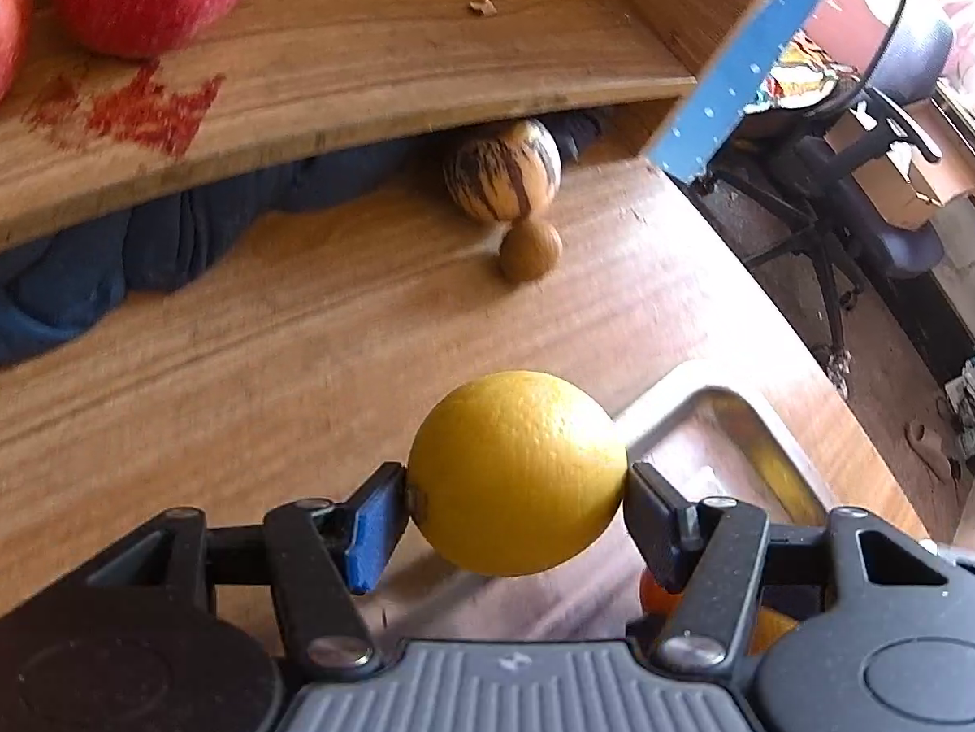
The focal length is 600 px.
Prompt: How far does the striped melon at (504, 176) lie from the point of view of this shot (cm)?
Response: Approximately 24.6 centimeters

Prompt: How far does the red crumb stain at (138, 113) lie from the point of view of this shot (cm)?
Response: Approximately 15.2 centimeters

Prompt: How far does the small brown round fruit at (531, 246) lie from the point of view of this shot (cm)?
Response: Approximately 25.8 centimeters

